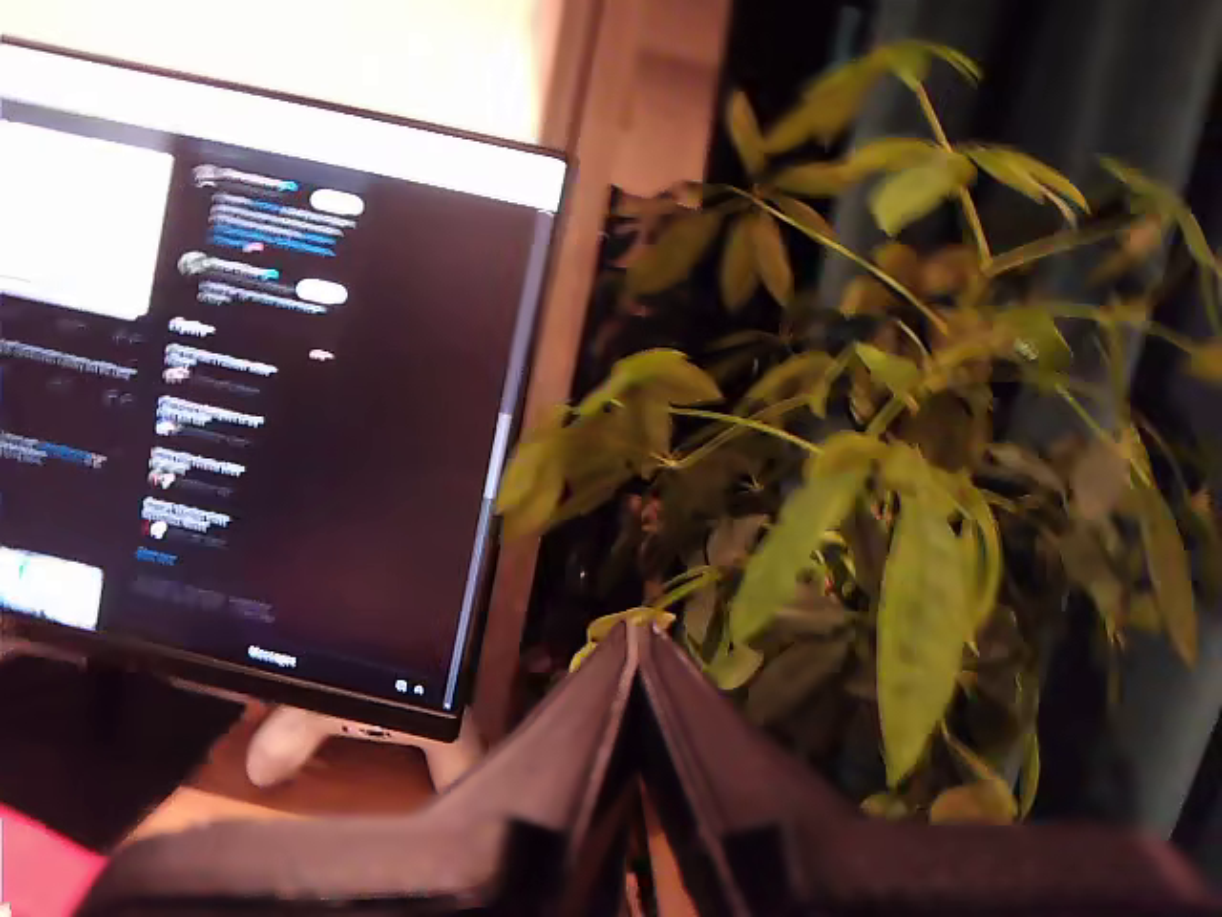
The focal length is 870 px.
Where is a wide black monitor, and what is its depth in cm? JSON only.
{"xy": [270, 297], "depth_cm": 46.8}
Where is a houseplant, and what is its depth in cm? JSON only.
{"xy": [892, 612], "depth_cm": 25.5}
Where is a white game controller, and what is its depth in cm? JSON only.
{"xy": [287, 740], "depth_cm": 58.8}
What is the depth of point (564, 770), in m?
0.086
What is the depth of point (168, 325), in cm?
47.3
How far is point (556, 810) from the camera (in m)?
0.079
